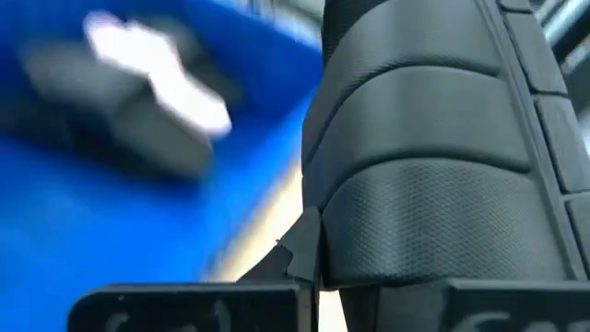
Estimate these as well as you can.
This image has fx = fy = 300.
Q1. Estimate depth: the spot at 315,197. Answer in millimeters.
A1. 104

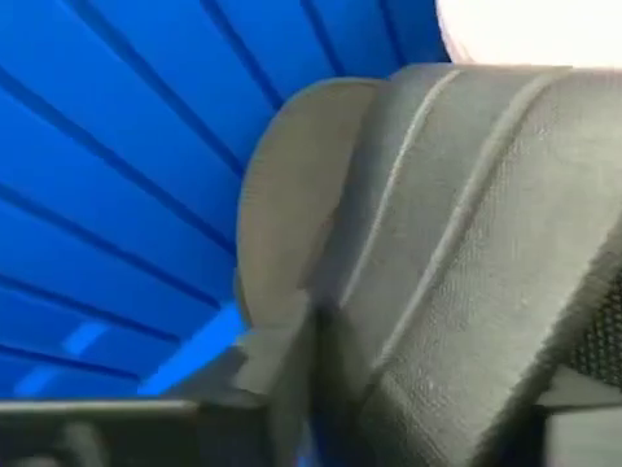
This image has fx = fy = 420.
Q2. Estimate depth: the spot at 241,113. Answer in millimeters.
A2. 171

